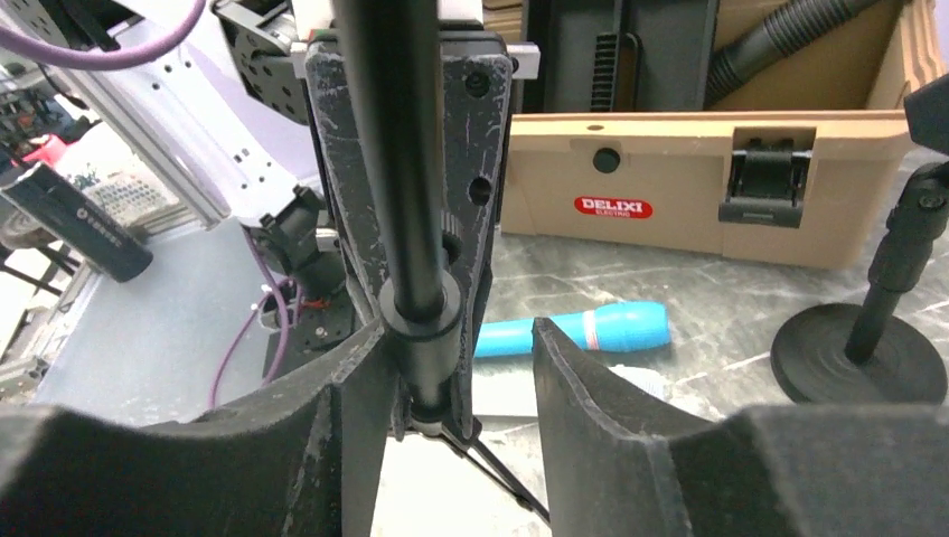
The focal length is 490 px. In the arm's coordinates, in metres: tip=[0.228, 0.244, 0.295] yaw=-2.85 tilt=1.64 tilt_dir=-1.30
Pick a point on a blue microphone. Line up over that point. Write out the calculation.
Blue microphone: at (593, 328)
Going straight down, the gripper lands at: (471, 341)
Offset right in the picture ≈ 0.036 m
Offset up in the picture ≈ 0.172 m
Picture right, in the arm's axes = (cos(yaw), sin(yaw)) = (cos(-2.85), sin(-2.85)) = (-0.958, -0.287)
Picture up, in the arm's axes = (-sin(yaw), cos(yaw)) = (0.287, -0.958)
Move = offset right * picture right + offset up * picture up = 0.036 * (-0.958, -0.287) + 0.172 * (0.287, -0.958) = (0.015, -0.175) m
Target = tip + move = (0.228, 0.244) + (0.015, -0.175) = (0.243, 0.069) m
Distance to move = sqrt(0.015^2 + (-0.175)^2) = 0.176 m
Already lined up (within 0.02 m)? 0.176 >= 0.02, so no
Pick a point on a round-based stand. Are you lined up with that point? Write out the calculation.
Round-based stand: at (856, 358)
Going straight down, the gripper lands at: (471, 341)
Offset right in the picture ≈ 0.224 m
Offset up in the picture ≈ 0.113 m, ignoring height (the point only appears below the landing spot because of the viewpoint)
Picture right, in the arm's axes = (cos(yaw), sin(yaw)) = (cos(-2.85), sin(-2.85)) = (-0.958, -0.287)
Picture up, in the arm's axes = (-sin(yaw), cos(yaw)) = (0.287, -0.958)
Move = offset right * picture right + offset up * picture up = 0.224 * (-0.958, -0.287) + 0.113 * (0.287, -0.958) = (-0.182, -0.173) m
Target = tip + move = (0.228, 0.244) + (-0.182, -0.173) = (0.046, 0.071) m
Distance to move = sqrt((-0.182)^2 + (-0.173)^2) = 0.251 m
Lined up (within 0.02 m)? 0.251 >= 0.02, so no
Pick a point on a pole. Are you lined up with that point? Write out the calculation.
Pole: at (392, 168)
Going straight down, the gripper lands at: (471, 341)
Offset right in the picture ≈ 0.016 m, ignoring height (the point only appears left of the landing spot because of the viewpoint)
Offset up in the picture ≈ -0.033 m, ignoring height (the point only appears above the landing spot because of the viewpoint)
Picture right, in the arm's axes = (cos(yaw), sin(yaw)) = (cos(-2.85), sin(-2.85)) = (-0.958, -0.287)
Picture up, in the arm's axes = (-sin(yaw), cos(yaw)) = (0.287, -0.958)
Move = offset right * picture right + offset up * picture up = 0.016 * (-0.958, -0.287) + (-0.033) * (0.287, -0.958) = (-0.025, 0.027) m
Target = tip + move = (0.228, 0.244) + (-0.025, 0.027) = (0.203, 0.271) m
Distance to move = sqrt((-0.025)^2 + 0.027^2) = 0.037 m
Lined up (within 0.02 m)? 0.037 >= 0.02, so no
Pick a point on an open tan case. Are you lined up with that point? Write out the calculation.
Open tan case: at (695, 190)
Going straight down, the gripper lands at: (471, 341)
Offset right in the picture ≈ 0.144 m
Offset up in the picture ≈ 0.250 m
Picture right, in the arm's axes = (cos(yaw), sin(yaw)) = (cos(-2.85), sin(-2.85)) = (-0.958, -0.287)
Picture up, in the arm's axes = (-sin(yaw), cos(yaw)) = (0.287, -0.958)
Move = offset right * picture right + offset up * picture up = 0.144 * (-0.958, -0.287) + 0.250 * (0.287, -0.958) = (-0.066, -0.281) m
Target = tip + move = (0.228, 0.244) + (-0.066, -0.281) = (0.162, -0.037) m
Distance to move = sqrt((-0.066)^2 + (-0.281)^2) = 0.289 m
Lined up (within 0.02 m)? 0.289 >= 0.02, so no
